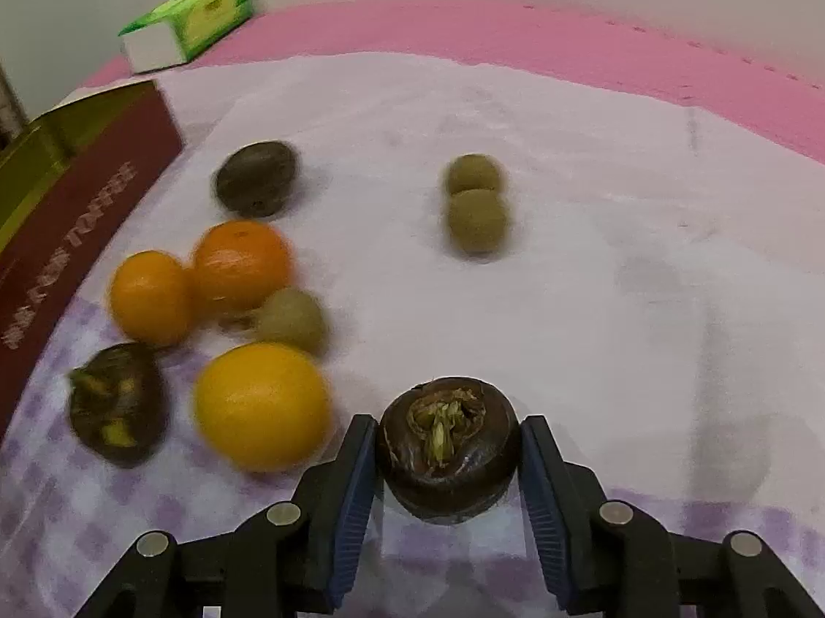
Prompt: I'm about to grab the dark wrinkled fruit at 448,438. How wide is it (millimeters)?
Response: 37 mm

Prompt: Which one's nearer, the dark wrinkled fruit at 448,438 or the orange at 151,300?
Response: The dark wrinkled fruit

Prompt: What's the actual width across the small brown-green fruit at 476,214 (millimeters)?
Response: 23 mm

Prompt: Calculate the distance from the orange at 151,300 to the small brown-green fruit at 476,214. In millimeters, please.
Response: 120 mm

